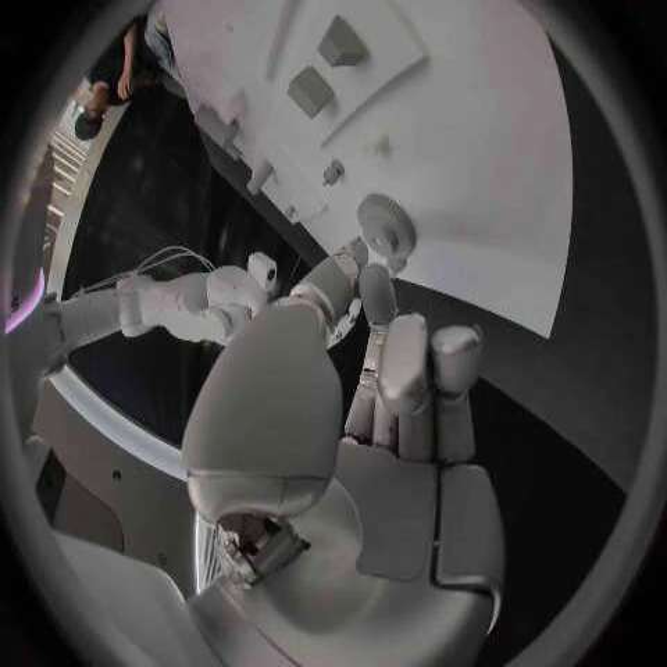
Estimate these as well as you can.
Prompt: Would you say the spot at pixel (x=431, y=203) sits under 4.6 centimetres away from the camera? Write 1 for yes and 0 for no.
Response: 0

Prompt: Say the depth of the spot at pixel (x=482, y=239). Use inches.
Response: 4.0 inches

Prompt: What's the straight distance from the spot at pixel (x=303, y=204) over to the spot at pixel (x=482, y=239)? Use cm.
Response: 22.7 centimetres

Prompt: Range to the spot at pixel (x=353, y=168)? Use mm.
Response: 136 millimetres

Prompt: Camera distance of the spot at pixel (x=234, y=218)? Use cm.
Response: 112.6 centimetres

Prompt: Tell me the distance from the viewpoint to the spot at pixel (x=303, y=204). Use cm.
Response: 24.3 centimetres

